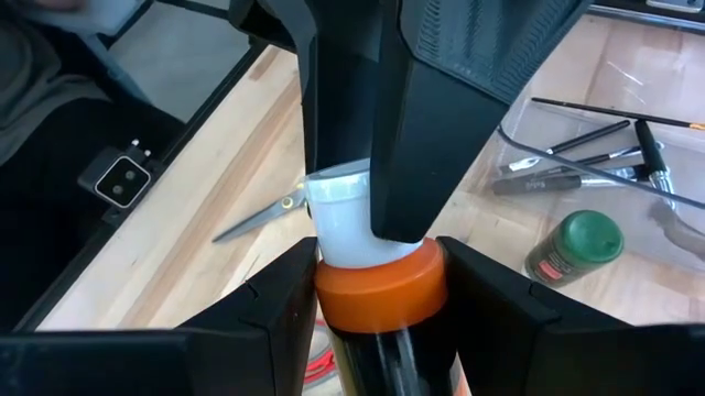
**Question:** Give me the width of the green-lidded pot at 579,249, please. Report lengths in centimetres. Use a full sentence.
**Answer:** A gripper closing on the green-lidded pot at 579,249 needs an opening of about 3.6 cm.

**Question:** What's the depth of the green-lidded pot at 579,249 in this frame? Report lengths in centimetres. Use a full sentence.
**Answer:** In camera coordinates, the green-lidded pot at 579,249 has a depth of 20.3 cm.

